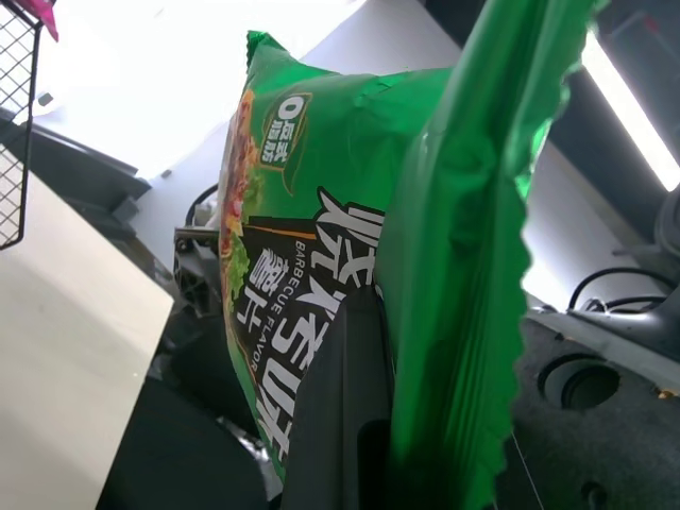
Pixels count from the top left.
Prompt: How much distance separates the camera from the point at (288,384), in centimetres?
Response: It's about 12.1cm away.

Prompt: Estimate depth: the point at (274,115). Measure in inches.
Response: Estimated at 5.6in.

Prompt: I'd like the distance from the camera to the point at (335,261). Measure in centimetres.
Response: Around 11.3cm.

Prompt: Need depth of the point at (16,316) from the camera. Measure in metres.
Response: About 0.405m from the camera.

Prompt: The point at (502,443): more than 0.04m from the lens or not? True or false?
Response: true

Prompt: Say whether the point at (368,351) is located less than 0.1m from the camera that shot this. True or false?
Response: true

